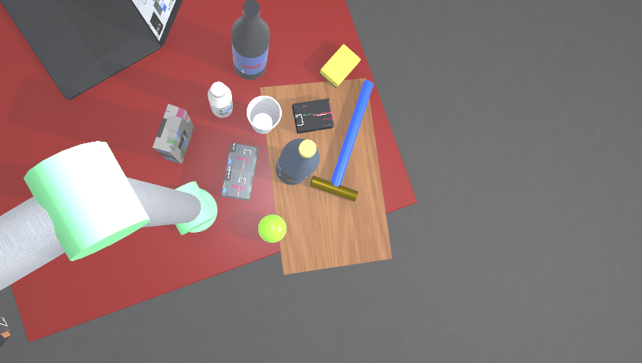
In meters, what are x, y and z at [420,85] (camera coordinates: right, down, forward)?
(0.425, -0.411, 2.112)

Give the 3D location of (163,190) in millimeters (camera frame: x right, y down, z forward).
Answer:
(-208, 12, 653)

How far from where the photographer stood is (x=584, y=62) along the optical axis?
2.24m

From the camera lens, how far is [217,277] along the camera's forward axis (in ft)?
6.28

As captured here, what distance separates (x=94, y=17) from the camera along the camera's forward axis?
1101 millimetres

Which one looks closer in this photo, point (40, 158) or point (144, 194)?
point (144, 194)

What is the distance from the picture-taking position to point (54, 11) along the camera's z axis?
109.1 centimetres

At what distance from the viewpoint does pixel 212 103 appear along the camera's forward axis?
1029 millimetres

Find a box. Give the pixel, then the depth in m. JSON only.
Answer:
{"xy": [312, 116], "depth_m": 1.139}

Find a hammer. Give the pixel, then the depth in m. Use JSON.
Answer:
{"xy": [345, 151], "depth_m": 1.145}

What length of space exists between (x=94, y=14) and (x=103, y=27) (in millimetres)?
33

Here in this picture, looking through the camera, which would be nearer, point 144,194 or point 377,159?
point 144,194

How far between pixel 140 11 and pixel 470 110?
147.5cm

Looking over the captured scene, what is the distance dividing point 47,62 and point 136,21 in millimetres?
211

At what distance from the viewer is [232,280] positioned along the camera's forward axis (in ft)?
6.30

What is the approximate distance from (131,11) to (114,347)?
1.28 metres

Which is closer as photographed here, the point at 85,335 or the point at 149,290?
the point at 149,290

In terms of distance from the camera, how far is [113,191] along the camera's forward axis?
0.42 meters

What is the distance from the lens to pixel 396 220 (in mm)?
2041

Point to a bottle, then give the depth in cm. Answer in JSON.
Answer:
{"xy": [220, 99], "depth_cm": 101.2}
